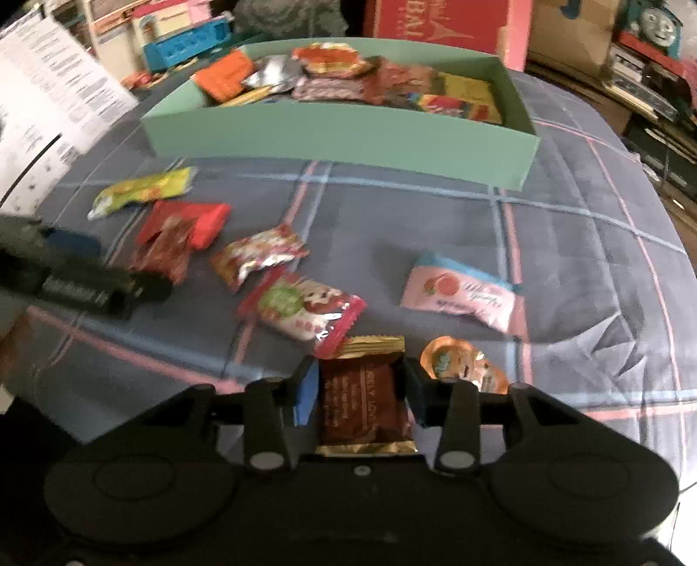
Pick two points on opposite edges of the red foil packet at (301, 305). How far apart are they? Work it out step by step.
Physical span ≈ 3.5 cm
Edges: (286, 335), (315, 281)
Span in the image = √((315 - 286)² + (335 - 281)²) = 61 px
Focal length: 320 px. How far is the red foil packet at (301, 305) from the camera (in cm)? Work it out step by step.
Depth = focal length · physical span / span in the image = 320 · 3.5 / 61 = 18.4 cm
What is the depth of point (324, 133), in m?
0.248
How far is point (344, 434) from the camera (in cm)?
12.3
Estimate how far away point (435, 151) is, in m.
0.242
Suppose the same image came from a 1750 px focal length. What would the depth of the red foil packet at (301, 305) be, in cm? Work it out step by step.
Depth = focal length · physical span / span in the image = 1750 · 3.5 / 61 = 100.4 cm
